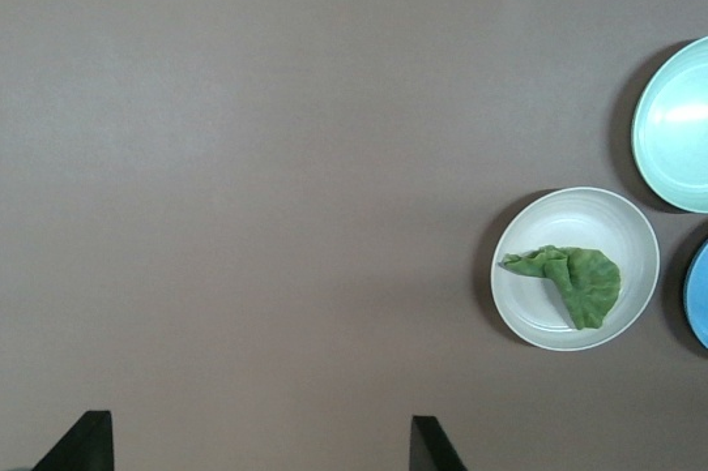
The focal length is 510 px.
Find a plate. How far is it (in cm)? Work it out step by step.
Location: (575, 217)
Endpoints: (491, 268), (659, 268)
Size in the image = 659 − 491 = 168 px
Actual size ≈ 19.8 cm
Depth = focal length × actual size ÷ size in the image = 510 × 19.8 ÷ 168 = 60.1 cm
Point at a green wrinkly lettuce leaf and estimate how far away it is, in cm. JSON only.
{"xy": [584, 275], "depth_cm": 59.1}
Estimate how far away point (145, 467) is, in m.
0.667
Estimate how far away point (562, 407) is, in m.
0.647
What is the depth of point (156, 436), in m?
0.659
